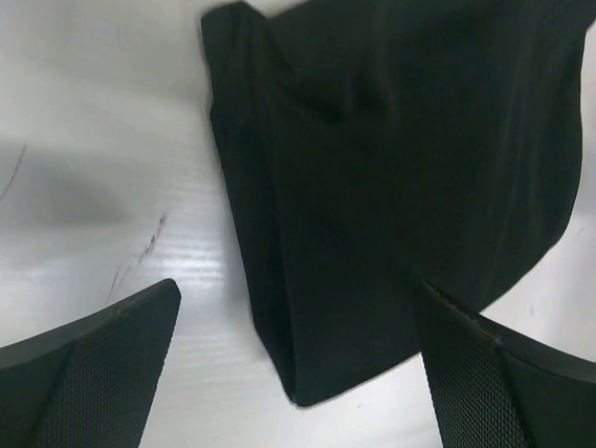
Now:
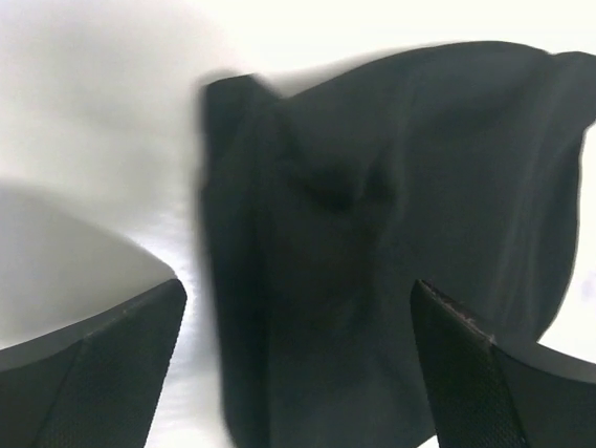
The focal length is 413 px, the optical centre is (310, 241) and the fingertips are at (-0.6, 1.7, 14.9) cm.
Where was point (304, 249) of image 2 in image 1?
[304, 162]
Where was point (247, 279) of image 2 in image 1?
[258, 193]
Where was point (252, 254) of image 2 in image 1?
[260, 169]
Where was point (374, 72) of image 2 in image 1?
out of view
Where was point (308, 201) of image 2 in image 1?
[302, 117]
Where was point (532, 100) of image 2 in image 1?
[512, 10]
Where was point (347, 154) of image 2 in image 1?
[331, 69]
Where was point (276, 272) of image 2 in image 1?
[282, 184]
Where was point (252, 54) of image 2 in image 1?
out of view
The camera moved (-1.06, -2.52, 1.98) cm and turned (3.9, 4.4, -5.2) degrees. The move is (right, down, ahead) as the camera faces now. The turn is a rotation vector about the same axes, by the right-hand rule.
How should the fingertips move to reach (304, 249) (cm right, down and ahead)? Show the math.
Match in image 1: (304, 162)
Lens distortion: small
Without the rotation = (304, 162) rotated by (-3.9, -4.4, 5.2) degrees = (278, 189)
Shift in y = 189 - 249 = -60 px
Pixels from centre = 189 - 241 = -52 px
Depth = (focal length * move down - pixels from centre * move ahead) / shift = (413 * (-2.52) - (-52) * 1.98) / (-60) = (-1040.76 - (-102.96)) / (-60) = -937.8 / (-60) = 15.6 cm
Right of the camera = (x - centre x) * depth / focal length = (304 - 310) * 15.6 / 413 = -0.2 cm
Down from the camera = (y - centre y) * depth / focal length = (249 - 241) * 15.6 / 413 = 0.3 cm
Offset = (right, down, depth) - fingertips = (-0.2, 0.3, 15.6) - (-0.6, 1.7, 14.9) = (0.4, -1.4, 0.7) cm
Would the fingertips close on that exact spot? maybe
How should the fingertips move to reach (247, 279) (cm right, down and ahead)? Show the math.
Match in image 1: (258, 193)
Lens distortion: small
Without the rotation = (258, 193) rotated by (-3.9, -4.4, 5.2) degrees = (229, 215)
Shift in y = 215 - 279 = -64 px
Pixels from centre = 215 - 241 = -26 px
Depth = (focal length * move down - pixels from centre * move ahead) / shift = (413 * (-2.52) - (-26) * 1.98) / (-64) = (-1040.76 - (-51.48)) / (-64) = -989.28 / (-64) = 15.5 cm
Right of the camera = (x - centre x) * depth / focal length = (247 - 310) * 15.5 / 413 = -2.4 cm
Down from the camera = (y - centre y) * depth / focal length = (279 - 241) * 15.5 / 413 = 1.4 cm
Offset = (right, down, depth) - fingertips = (-2.4, 1.4, 15.5) - (-0.6, 1.7, 14.9) = (-1.8, -0.3, 0.6) cm
Would the fingertips close on that exact spot? yes
